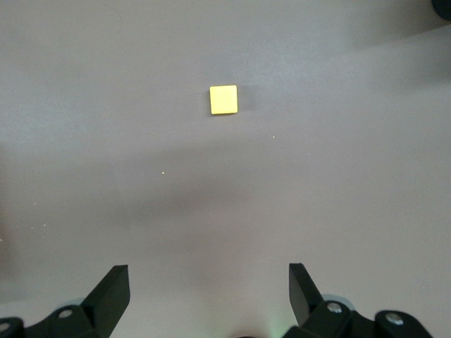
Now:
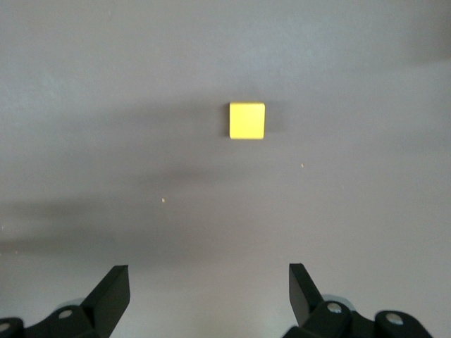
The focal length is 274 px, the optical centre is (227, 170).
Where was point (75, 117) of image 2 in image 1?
[92, 107]
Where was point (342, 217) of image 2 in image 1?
[311, 181]
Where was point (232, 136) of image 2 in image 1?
[213, 112]
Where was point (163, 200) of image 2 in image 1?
[163, 173]
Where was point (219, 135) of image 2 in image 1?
[205, 116]
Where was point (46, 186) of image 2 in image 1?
[69, 166]
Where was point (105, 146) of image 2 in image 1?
[115, 129]
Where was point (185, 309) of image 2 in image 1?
[185, 272]
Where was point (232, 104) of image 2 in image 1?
[211, 87]
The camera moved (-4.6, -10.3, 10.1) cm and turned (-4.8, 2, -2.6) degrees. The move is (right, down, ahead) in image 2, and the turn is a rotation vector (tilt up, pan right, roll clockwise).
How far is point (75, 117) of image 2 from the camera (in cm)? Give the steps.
Match in image 1: (92, 107)
Lens distortion: small
Without the rotation = (92, 107) rotated by (4.8, -2, 2.6) degrees = (80, 74)
Disparity in y = 74 - 117 = -43 px
Pixels from centre = 74 - 170 = -96 px
Depth = (focal length * move down - pixels from centre * move ahead) / disparity = (274 * (-10.3) - (-96) * 10.1) / (-43) = (-2822.2 - (-969.6)) / (-43) = -1852.6 / (-43) = 43.1 cm
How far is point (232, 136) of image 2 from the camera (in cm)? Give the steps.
Match in image 1: (213, 112)
Lens distortion: small
Without the rotation = (213, 112) rotated by (4.8, -2, 2.6) degrees = (206, 87)
Disparity in y = 87 - 136 = -49 px
Pixels from centre = 87 - 170 = -83 px
Depth = (focal length * move down - pixels from centre * move ahead) / disparity = (274 * (-10.3) - (-83) * 10.1) / (-49) = (-2822.2 - (-838.3)) / (-49) = -1983.9 / (-49) = 40.5 cm
